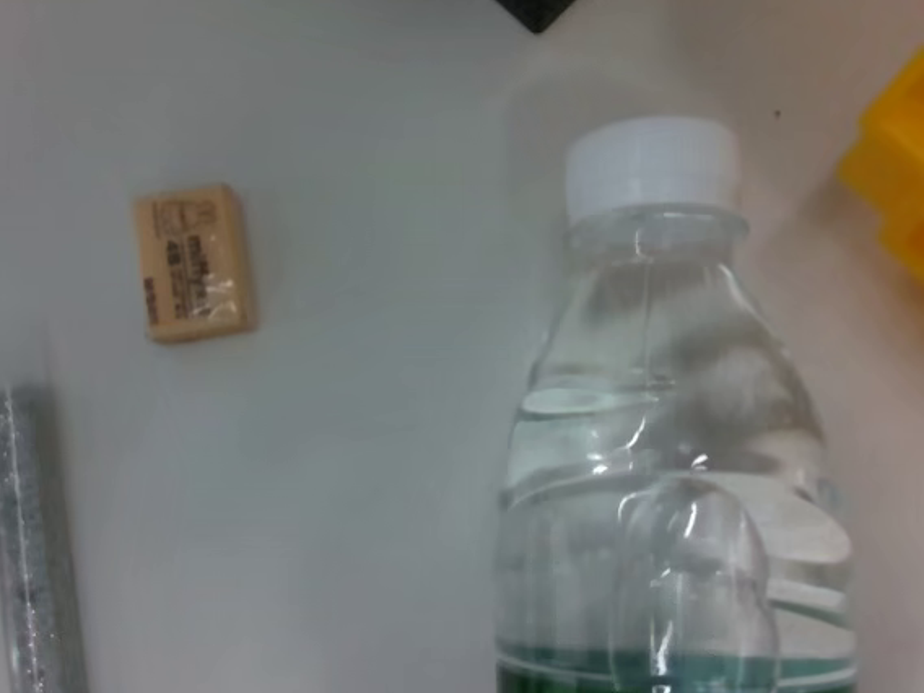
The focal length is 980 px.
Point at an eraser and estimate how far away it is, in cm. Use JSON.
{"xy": [194, 262], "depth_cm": 21.2}
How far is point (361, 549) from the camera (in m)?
0.208
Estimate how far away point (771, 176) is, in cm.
21.2
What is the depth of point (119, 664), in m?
0.209
